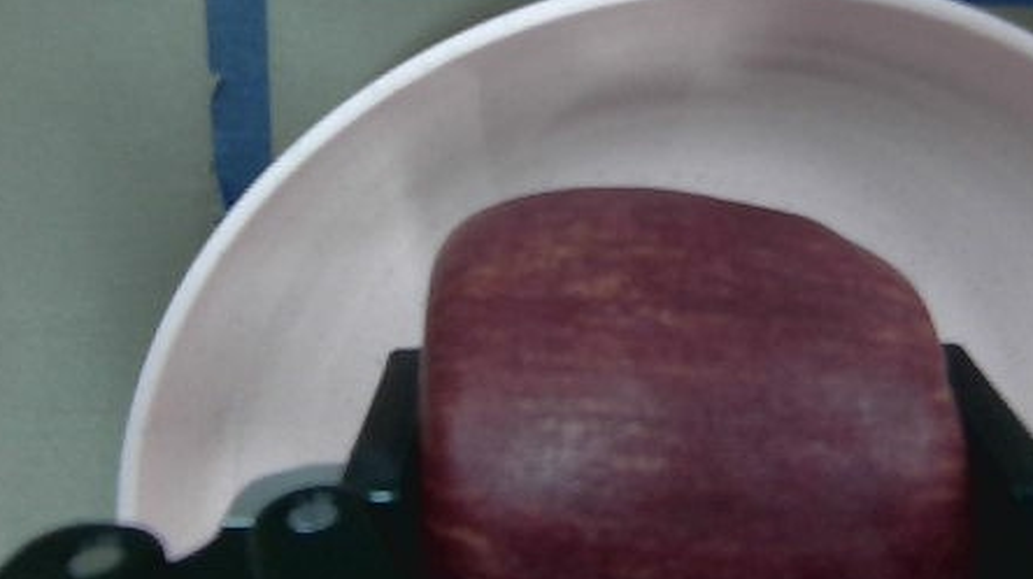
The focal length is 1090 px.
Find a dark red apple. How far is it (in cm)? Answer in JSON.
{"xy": [696, 461], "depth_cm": 11.8}
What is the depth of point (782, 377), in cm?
12.3
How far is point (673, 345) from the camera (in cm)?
12.4
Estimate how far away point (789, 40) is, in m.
0.169
